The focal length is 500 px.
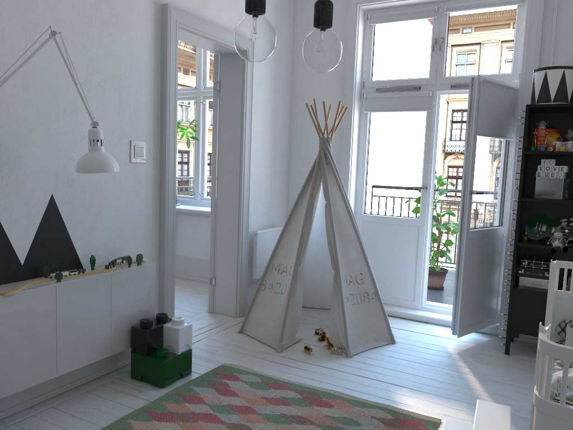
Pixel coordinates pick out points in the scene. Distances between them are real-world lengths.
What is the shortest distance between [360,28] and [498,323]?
2.64m

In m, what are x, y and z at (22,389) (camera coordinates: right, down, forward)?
(-1.19, 0.77, 2.23)

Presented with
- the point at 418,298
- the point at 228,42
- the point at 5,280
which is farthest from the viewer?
the point at 418,298

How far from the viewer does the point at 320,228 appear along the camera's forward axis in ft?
12.9

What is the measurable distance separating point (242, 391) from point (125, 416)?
61 cm

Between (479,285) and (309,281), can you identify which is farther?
(309,281)

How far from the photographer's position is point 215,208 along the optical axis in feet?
13.1

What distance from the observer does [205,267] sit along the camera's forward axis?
5099 millimetres

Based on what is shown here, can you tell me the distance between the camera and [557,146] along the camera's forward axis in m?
3.20

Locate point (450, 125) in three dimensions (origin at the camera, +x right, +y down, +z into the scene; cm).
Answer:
(834, -479, 2529)

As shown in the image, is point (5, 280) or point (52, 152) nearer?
point (5, 280)

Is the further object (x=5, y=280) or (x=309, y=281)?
(x=309, y=281)

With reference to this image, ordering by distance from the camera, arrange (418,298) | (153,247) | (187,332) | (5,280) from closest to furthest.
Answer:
(5,280) → (187,332) → (153,247) → (418,298)

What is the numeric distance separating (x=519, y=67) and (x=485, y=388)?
7.65 feet

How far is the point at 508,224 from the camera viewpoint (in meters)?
3.65

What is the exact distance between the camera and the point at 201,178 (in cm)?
549

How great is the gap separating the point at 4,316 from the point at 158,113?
58.3 inches

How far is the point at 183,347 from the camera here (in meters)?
2.81

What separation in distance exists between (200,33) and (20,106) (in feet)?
4.50

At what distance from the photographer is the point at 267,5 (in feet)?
13.2

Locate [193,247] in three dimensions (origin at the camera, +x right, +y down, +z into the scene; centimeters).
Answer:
(-97, 29, 518)

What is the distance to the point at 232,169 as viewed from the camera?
3874 millimetres

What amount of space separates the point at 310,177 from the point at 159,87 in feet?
4.10
